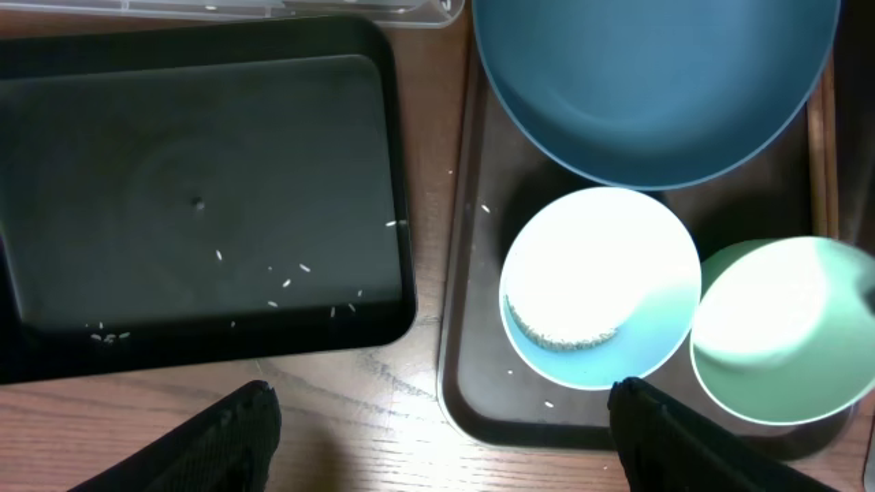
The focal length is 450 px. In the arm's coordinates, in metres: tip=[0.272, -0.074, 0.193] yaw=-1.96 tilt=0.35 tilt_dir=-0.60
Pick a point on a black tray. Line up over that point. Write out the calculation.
Black tray: pixel (207, 179)
Going straight down, the gripper lands at: (416, 265)
Gap right in the image ≈ -0.134 m
Gap up in the image ≈ 0.055 m
Image right, in the arm's axes = (cos(yaw), sin(yaw)) = (cos(-1.96), sin(-1.96)) = (-0.379, -0.925)
Image up, in the arm's axes = (-sin(yaw), cos(yaw)) = (0.925, -0.379)
Move = gap right × image right + gap up × image up = -0.134 × (-0.379, -0.925) + 0.055 × (0.925, -0.379) = (0.102, 0.103) m
Goal = tip + move = (0.272, -0.074) + (0.102, 0.103) = (0.374, 0.029) m
Distance to move = √(0.102² + 0.103²) = 0.145 m
Lined up already (within 0.02 m)? 0.145 ≥ 0.02, so no
